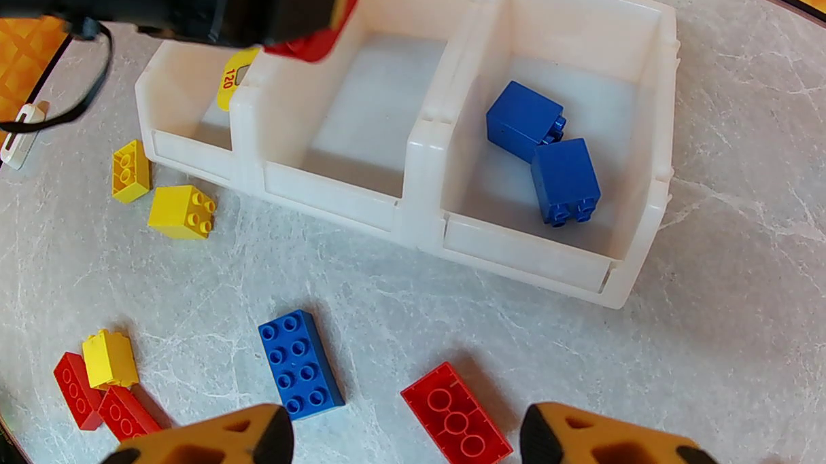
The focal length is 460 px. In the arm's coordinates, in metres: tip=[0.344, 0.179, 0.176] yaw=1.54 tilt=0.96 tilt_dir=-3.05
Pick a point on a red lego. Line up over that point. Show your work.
Red lego: pixel (459, 425)
Spot straight below the gripper: (451, 405)
Gap right in the picture ≈ 0.003 m
Gap up in the picture ≈ -0.012 m
Picture right, in the arm's axes = (cos(yaw), sin(yaw)) = (cos(1.54), sin(1.54)) = (0.031, 1.000)
Picture up, in the arm's axes = (-sin(yaw), cos(yaw)) = (-1.000, 0.031)
Move = gap right * picture right + gap up * picture up = 0.003 * (0.031, 1.000) + (-0.012) * (-1.000, 0.031) = (0.012, 0.003) m
New position = tip + move = (0.344, 0.179) + (0.012, 0.003) = (0.356, 0.182) m
Distance to move = sqrt(0.012^2 + 0.003^2) = 0.012 m
Lined up already (within 0.02 m)? 0.012 < 0.02, so yes
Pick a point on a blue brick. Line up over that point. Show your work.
Blue brick: pixel (304, 379)
Spot straight below the gripper: (451, 405)
Gap right in the picture ≈ -0.085 m
Gap up in the picture ≈ 0.015 m
Picture right, in the arm's axes = (cos(yaw), sin(yaw)) = (cos(1.54), sin(1.54)) = (0.031, 1.000)
Picture up, in the arm's axes = (-sin(yaw), cos(yaw)) = (-1.000, 0.031)
Move = gap right * picture right + gap up * picture up = -0.085 * (0.031, 1.000) + 0.015 * (-1.000, 0.031) = (-0.018, -0.085) m
New position = tip + move = (0.344, 0.179) + (-0.018, -0.085) = (0.326, 0.094) m
Distance to move = sqrt((-0.018)^2 + (-0.085)^2) = 0.087 m
Lined up already (within 0.02 m)? 0.087 >= 0.02, so no
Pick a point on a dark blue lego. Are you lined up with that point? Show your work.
Dark blue lego: pixel (525, 121)
Spot straight below the gripper: (451, 405)
Gap right in the picture ≈ 0.054 m
Gap up in the picture ≈ 0.159 m
Picture right, in the arm's axes = (cos(yaw), sin(yaw)) = (cos(1.54), sin(1.54)) = (0.031, 1.000)
Picture up, in the arm's axes = (-sin(yaw), cos(yaw)) = (-1.000, 0.031)
Move = gap right * picture right + gap up * picture up = 0.054 * (0.031, 1.000) + 0.159 * (-1.000, 0.031) = (-0.157, 0.059) m
New position = tip + move = (0.344, 0.179) + (-0.157, 0.059) = (0.187, 0.238) m
Distance to move = sqrt((-0.157)^2 + 0.059^2) = 0.168 m
Lined up (within 0.02 m)? 0.168 >= 0.02, so no
